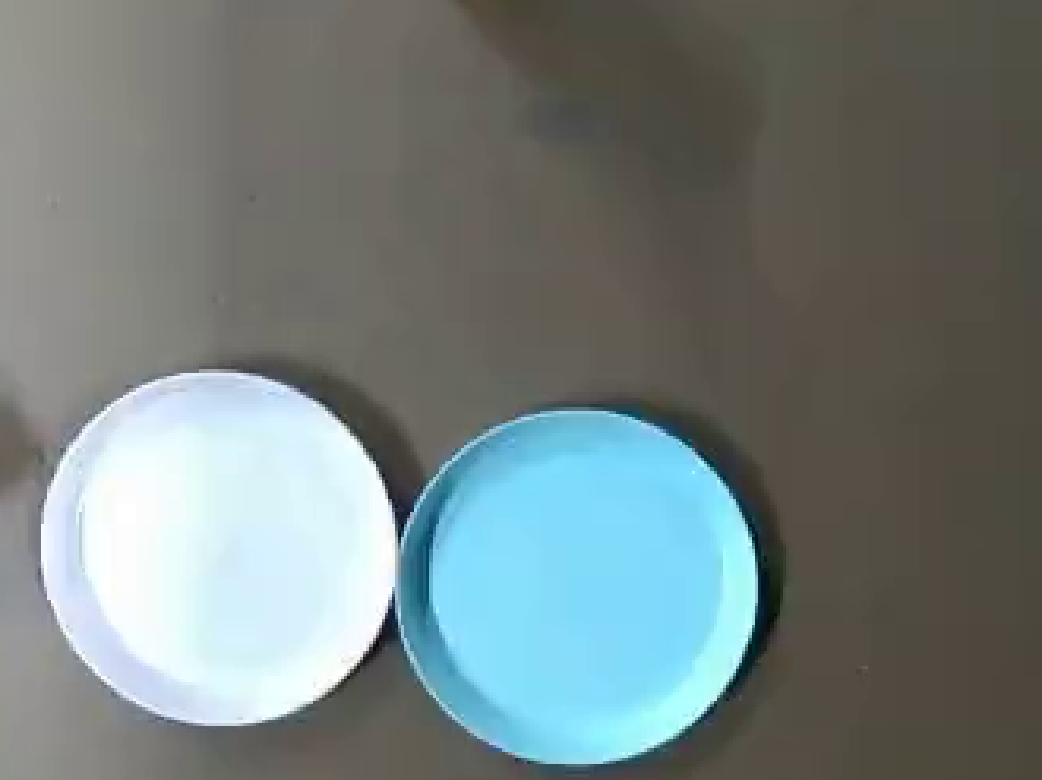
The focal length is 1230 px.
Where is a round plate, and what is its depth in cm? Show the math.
Position in the image: (219, 535)
Edges: (42, 549), (393, 549)
Apparent size = 393 - 42 = 351 px
Physical size ≈ 18.1 cm
Distance = focal length * physical size / apparent size = 1230 * 18.1 / 351 = 63.4 cm
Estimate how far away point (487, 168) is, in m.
0.62
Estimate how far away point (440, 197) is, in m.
0.62
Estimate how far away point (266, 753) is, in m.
0.65
